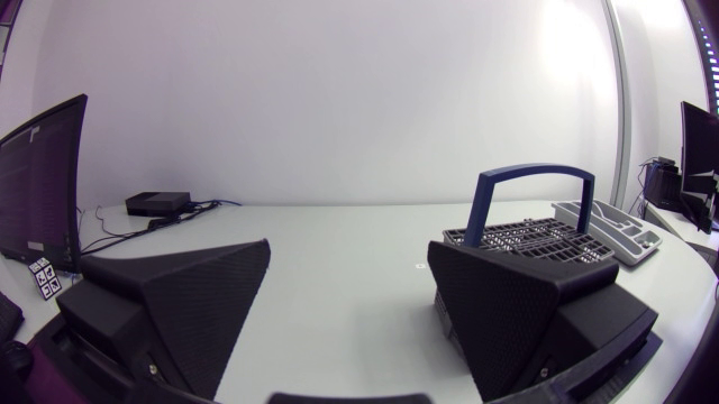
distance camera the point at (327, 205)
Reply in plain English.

That's 82.2 cm.

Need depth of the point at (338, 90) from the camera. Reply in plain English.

I'd say 73.7 cm.

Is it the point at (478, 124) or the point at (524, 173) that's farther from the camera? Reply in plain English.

The point at (478, 124) is farther.

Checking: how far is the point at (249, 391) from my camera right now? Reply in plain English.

It's roughly 18.2 cm from the lens.

